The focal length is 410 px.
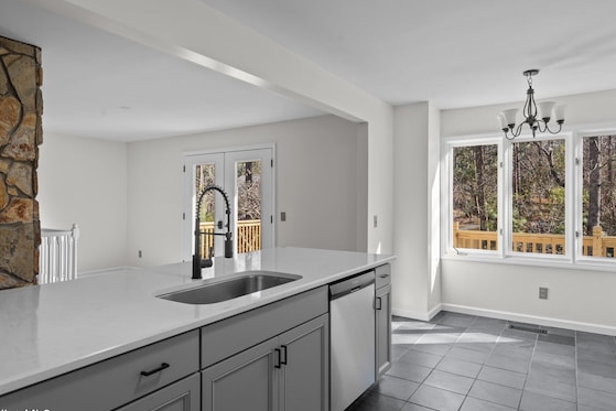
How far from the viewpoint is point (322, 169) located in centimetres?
512

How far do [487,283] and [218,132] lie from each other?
414cm

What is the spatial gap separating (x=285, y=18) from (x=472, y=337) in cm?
335

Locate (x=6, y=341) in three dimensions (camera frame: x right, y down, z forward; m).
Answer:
(-0.86, 0.39, 1.17)

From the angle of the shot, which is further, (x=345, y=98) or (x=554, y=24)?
(x=345, y=98)

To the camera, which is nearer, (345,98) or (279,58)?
(279,58)

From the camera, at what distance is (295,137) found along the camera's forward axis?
210 inches

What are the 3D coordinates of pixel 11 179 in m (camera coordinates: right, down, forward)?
(-1.78, -0.16, 2.46)

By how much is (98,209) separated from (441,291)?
547cm

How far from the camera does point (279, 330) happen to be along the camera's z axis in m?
1.84

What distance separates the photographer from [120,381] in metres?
1.17

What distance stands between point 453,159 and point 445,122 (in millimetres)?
449

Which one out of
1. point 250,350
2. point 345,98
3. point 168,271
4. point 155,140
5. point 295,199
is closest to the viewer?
point 250,350

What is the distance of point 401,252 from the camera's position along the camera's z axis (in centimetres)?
475

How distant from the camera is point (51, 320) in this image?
137 cm

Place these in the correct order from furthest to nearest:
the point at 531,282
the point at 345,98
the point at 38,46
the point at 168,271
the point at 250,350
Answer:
the point at 531,282
the point at 345,98
the point at 38,46
the point at 168,271
the point at 250,350

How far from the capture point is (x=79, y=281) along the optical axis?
6.46ft

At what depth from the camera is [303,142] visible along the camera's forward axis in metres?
5.27

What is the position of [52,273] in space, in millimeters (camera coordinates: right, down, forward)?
(-2312, 617, 3706)

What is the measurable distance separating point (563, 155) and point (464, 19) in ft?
8.56

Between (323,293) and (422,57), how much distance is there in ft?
6.83

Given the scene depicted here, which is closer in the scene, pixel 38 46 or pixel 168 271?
pixel 168 271

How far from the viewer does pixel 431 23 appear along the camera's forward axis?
2.62 meters
